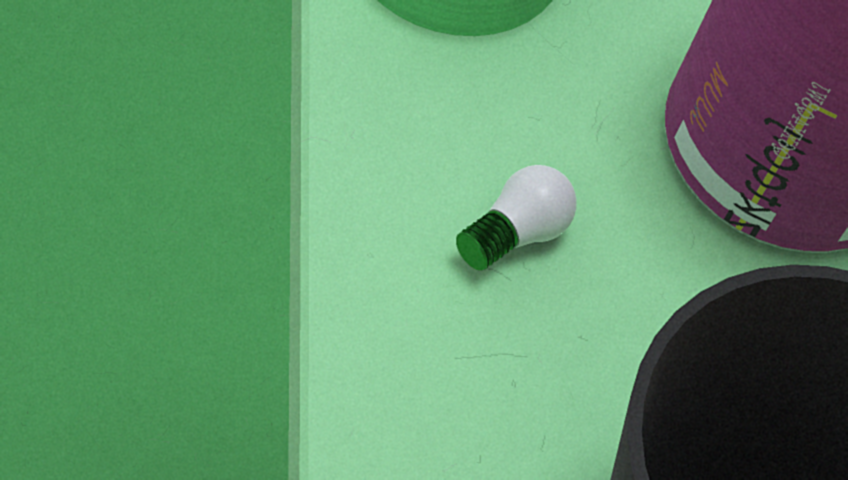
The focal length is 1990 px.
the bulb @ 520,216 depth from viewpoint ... 51.6 centimetres
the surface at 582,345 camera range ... 51.9 centimetres
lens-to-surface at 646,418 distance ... 44.0 centimetres
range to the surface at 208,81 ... 155.6 centimetres
